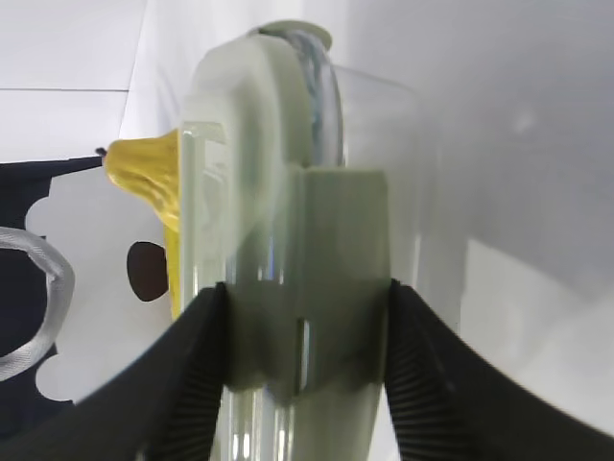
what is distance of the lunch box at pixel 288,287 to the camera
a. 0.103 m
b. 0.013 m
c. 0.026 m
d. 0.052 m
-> a
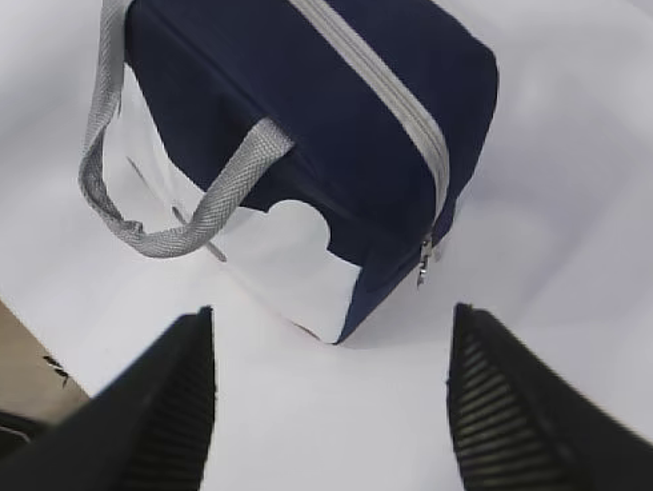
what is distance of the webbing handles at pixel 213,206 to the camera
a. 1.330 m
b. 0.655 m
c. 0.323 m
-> c
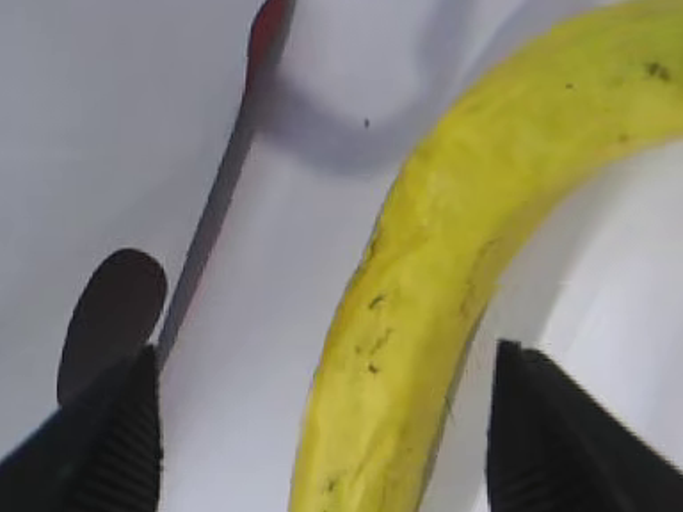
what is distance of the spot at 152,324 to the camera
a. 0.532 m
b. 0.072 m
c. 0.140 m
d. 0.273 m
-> d
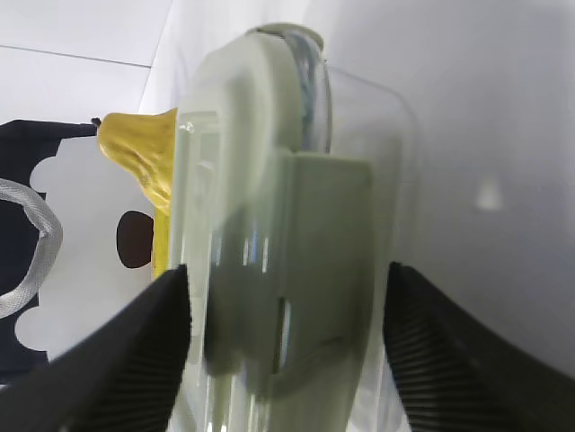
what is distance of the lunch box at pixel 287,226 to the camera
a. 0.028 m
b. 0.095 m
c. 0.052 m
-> b
